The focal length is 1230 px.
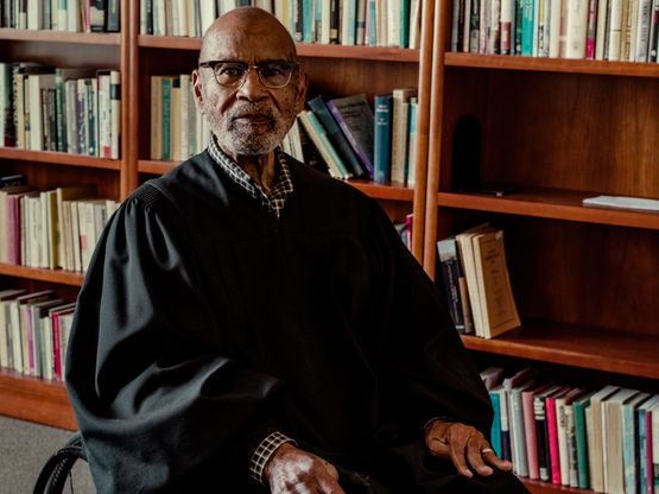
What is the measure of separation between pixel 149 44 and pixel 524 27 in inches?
46.1

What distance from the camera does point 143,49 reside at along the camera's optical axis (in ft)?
12.3

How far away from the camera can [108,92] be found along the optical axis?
383 cm

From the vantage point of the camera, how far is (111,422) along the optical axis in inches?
83.6

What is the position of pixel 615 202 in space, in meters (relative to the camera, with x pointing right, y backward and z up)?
(0.74, -3.18, 0.12)

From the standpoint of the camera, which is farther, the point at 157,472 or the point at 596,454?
the point at 596,454

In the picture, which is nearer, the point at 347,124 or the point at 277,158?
the point at 277,158

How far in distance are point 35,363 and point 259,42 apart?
7.10 feet

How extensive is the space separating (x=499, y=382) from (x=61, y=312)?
59.4 inches

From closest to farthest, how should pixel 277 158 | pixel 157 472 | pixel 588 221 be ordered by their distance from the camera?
pixel 157 472, pixel 277 158, pixel 588 221

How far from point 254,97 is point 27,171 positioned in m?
2.22

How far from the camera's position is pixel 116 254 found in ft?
7.36

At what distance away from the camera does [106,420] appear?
2.13m

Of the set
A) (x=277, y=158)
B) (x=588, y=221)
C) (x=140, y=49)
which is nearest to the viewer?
(x=277, y=158)

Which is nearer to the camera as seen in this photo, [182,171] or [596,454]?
[182,171]

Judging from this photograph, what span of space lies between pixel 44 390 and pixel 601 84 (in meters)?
2.04

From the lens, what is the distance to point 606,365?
3195 mm

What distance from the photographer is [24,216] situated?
160 inches

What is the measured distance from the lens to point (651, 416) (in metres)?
3.18

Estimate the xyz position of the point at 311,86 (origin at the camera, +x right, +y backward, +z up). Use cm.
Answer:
(-5, -374, 49)

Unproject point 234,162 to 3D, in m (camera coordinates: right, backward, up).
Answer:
(-0.18, -2.38, 0.17)

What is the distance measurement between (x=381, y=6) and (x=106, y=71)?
3.32 feet

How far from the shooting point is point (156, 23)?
3698 mm
